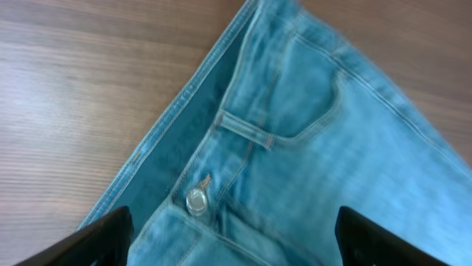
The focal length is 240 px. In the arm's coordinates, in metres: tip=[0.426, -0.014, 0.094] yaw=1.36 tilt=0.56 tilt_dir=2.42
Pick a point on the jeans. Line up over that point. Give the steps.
Jeans: pixel (289, 137)
Spot straight below the gripper: (197, 177)
Offset right in the image ≈ 0.085 m
Offset up in the image ≈ 0.034 m
Image right, in the arm's axes = (cos(yaw), sin(yaw)) = (cos(1.36), sin(1.36)) = (0.209, 0.978)
Image up, in the arm's axes = (-sin(yaw), cos(yaw)) = (-0.978, 0.209)
Move = offset right · image right + offset up · image up = 0.085 · (0.209, 0.978) + 0.034 · (-0.978, 0.209) = (-0.015, 0.090) m
Goal = tip + move = (0.426, -0.014) + (-0.015, 0.090) = (0.411, 0.076) m
Length of the move = √((-0.015)² + 0.090²) = 0.091 m
Lined up already (within 0.02 m)? 0.091 ≥ 0.02, so no
